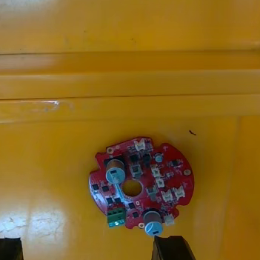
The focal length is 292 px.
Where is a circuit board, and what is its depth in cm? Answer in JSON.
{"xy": [141, 183], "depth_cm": 25.8}
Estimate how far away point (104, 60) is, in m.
0.215
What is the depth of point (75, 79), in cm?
17.2
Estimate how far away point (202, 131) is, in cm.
25.4
